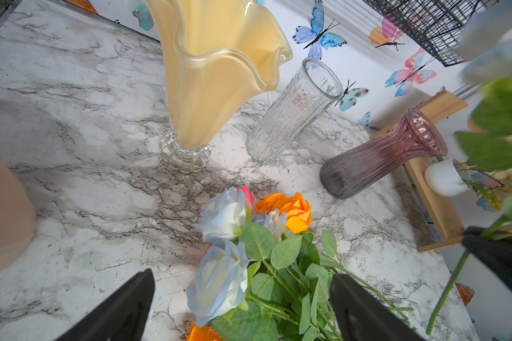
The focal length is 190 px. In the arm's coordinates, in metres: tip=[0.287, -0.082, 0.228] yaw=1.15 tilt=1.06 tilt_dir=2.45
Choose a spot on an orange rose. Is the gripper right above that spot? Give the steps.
Orange rose: pixel (294, 206)
Spot straight below the gripper: (188, 288)
Error right in the picture ≈ 0.145 m
Error up in the picture ≈ 0.103 m
Picture right, in the arm's axes = (cos(yaw), sin(yaw)) = (cos(1.15), sin(1.15)) = (0.408, 0.913)
Picture up, in the arm's axes = (-sin(yaw), cos(yaw)) = (-0.913, 0.408)
Move = error right * picture right + error up * picture up = 0.145 * (0.408, 0.913) + 0.103 * (-0.913, 0.408) = (-0.035, 0.174) m
New position = tip + move = (0.287, -0.082) + (-0.035, 0.174) = (0.252, 0.092) m
Length of the move = sqrt((-0.035)^2 + 0.174^2) = 0.177 m
Lined up (within 0.02 m)? 0.177 >= 0.02, so no
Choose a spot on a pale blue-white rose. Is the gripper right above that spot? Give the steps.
Pale blue-white rose: pixel (215, 293)
Spot straight below the gripper: (188, 288)
Error right in the picture ≈ 0.018 m
Error up in the picture ≈ -0.004 m
Picture right, in the arm's axes = (cos(yaw), sin(yaw)) = (cos(1.15), sin(1.15)) = (0.408, 0.913)
Picture up, in the arm's axes = (-sin(yaw), cos(yaw)) = (-0.913, 0.408)
Move = error right * picture right + error up * picture up = 0.018 * (0.408, 0.913) + (-0.004) * (-0.913, 0.408) = (0.011, 0.015) m
New position = tip + move = (0.287, -0.082) + (0.011, 0.015) = (0.298, -0.067) m
Length of the move = sqrt(0.011^2 + 0.015^2) = 0.019 m
Lined up (within 0.02 m)? 0.019 < 0.02, so yes
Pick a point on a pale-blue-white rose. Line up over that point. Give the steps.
Pale-blue-white rose: pixel (268, 219)
Spot straight below the gripper: (188, 288)
Error right in the picture ≈ 0.087 m
Error up in the picture ≈ 0.072 m
Picture right, in the arm's axes = (cos(yaw), sin(yaw)) = (cos(1.15), sin(1.15)) = (0.408, 0.913)
Picture up, in the arm's axes = (-sin(yaw), cos(yaw)) = (-0.913, 0.408)
Move = error right * picture right + error up * picture up = 0.087 * (0.408, 0.913) + 0.072 * (-0.913, 0.408) = (-0.030, 0.109) m
New position = tip + move = (0.287, -0.082) + (-0.030, 0.109) = (0.257, 0.027) m
Length of the move = sqrt((-0.030)^2 + 0.109^2) = 0.113 m
Lined up already (within 0.02 m)? 0.113 >= 0.02, so no
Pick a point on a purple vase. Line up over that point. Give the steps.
Purple vase: pixel (353, 169)
Spot straight below the gripper: (188, 288)
Error right in the picture ≈ 0.320 m
Error up in the picture ≈ 0.210 m
Picture right, in the arm's axes = (cos(yaw), sin(yaw)) = (cos(1.15), sin(1.15)) = (0.408, 0.913)
Picture up, in the arm's axes = (-sin(yaw), cos(yaw)) = (-0.913, 0.408)
Move = error right * picture right + error up * picture up = 0.320 * (0.408, 0.913) + 0.210 * (-0.913, 0.408) = (-0.061, 0.378) m
New position = tip + move = (0.287, -0.082) + (-0.061, 0.378) = (0.226, 0.296) m
Length of the move = sqrt((-0.061)^2 + 0.378^2) = 0.383 m
Lined up already (within 0.02 m)? 0.383 >= 0.02, so no
